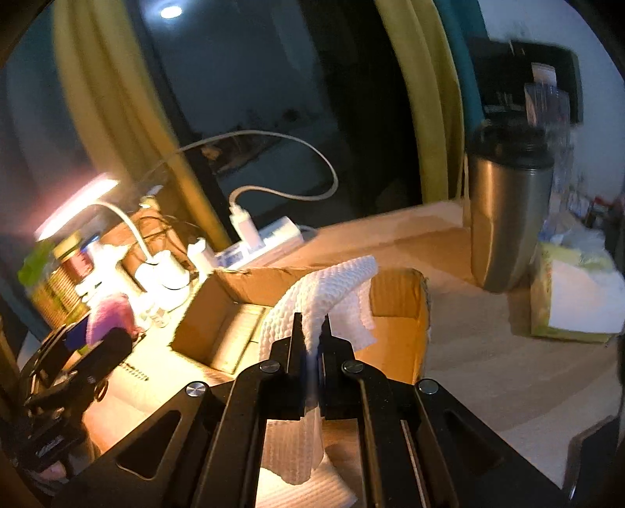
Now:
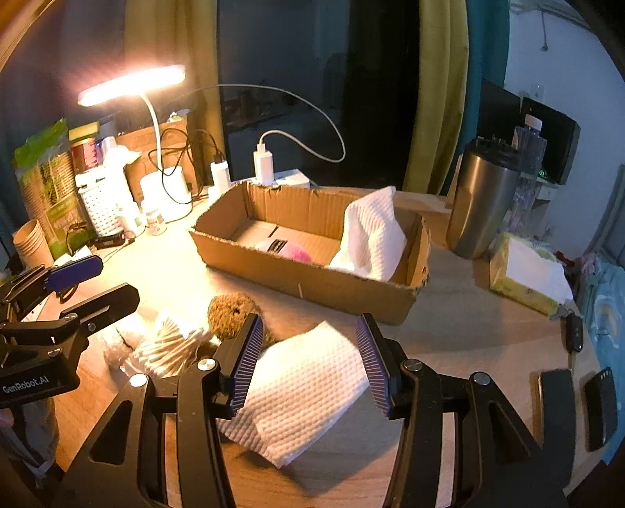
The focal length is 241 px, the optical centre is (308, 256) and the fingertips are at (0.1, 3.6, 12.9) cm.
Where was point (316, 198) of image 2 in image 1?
[289, 276]
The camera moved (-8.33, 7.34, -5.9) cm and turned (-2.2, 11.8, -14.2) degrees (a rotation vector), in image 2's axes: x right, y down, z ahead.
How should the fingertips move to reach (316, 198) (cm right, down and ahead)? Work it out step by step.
Same point in image 1: (289, 276)
Lens distortion: small
With the camera's turn undone = (289, 276) rotated by (2.2, -11.8, 14.2) degrees = (235, 256)
Shift in x = 235 − 316 = -81 px
Pixels from centre = 235 − 308 = -73 px
Depth = (focal length × move right − pixels from centre × move ahead) ÷ shift = (241 × (-8.33) − (-73) × (-5.9)) ÷ (-81) = (-2007.53 − 430.7) ÷ (-81) = -2438.23 ÷ (-81) = 30.1 cm
Right of the camera = (x − centre x) × depth ÷ focal length = (316 − 308) × 30.1 ÷ 241 = 1.0 cm
Down from the camera = (y − centre y) × depth ÷ focal length = (198 − 256) × 30.1 ÷ 241 = -7.2 cm
Offset = (right, down, depth) − fingertips = (1.0, -7.2, 30.1) − (0.1, 3.6, 12.9) = (0.9, -10.8, 17.2) cm
Would the fingertips close on that exact spot? no
